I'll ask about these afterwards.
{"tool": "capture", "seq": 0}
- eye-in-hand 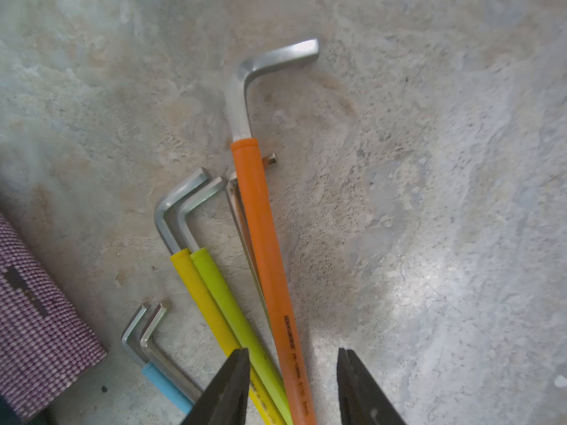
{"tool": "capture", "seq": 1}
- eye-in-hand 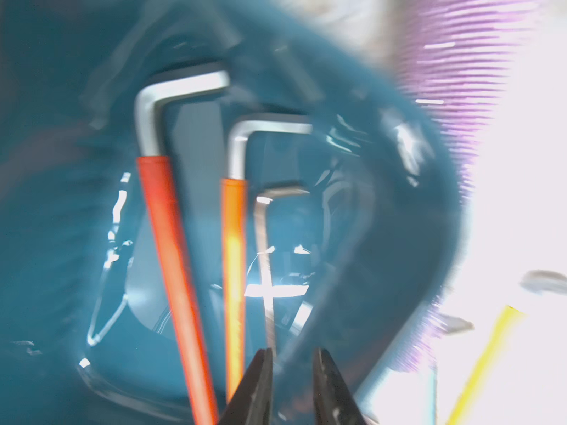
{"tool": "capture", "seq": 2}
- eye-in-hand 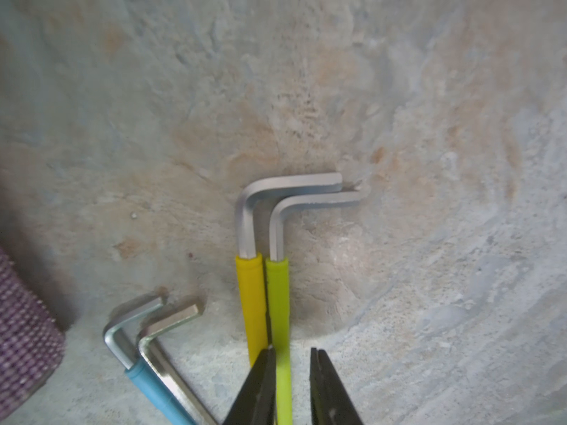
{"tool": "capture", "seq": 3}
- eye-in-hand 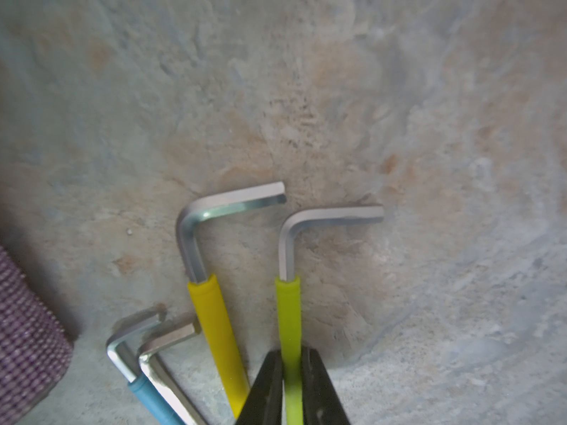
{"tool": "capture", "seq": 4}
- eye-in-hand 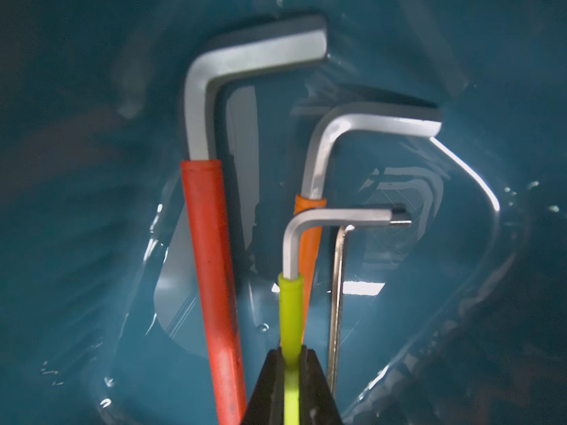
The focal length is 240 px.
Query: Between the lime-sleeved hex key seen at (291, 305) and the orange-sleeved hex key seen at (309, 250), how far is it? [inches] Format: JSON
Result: {"estimate_in": 0.8}
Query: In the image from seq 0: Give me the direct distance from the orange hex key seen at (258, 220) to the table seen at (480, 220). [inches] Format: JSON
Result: {"estimate_in": 3.5}
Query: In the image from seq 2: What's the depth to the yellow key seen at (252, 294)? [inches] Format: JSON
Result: {"estimate_in": 3.3}
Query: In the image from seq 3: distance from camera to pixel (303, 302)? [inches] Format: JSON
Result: {"estimate_in": 3.2}
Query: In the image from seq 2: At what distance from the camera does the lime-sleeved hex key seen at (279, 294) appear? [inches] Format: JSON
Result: {"estimate_in": 3.4}
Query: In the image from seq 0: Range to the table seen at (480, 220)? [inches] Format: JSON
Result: {"estimate_in": 3.6}
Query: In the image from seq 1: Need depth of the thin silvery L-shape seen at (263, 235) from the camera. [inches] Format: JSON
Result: {"estimate_in": 5.8}
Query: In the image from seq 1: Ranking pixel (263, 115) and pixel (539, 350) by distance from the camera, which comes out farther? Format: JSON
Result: {"estimate": "pixel (539, 350)"}
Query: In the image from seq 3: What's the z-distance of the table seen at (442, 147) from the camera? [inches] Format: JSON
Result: {"estimate_in": 2.5}
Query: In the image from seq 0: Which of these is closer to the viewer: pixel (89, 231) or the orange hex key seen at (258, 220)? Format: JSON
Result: {"estimate": "orange hex key seen at (258, 220)"}
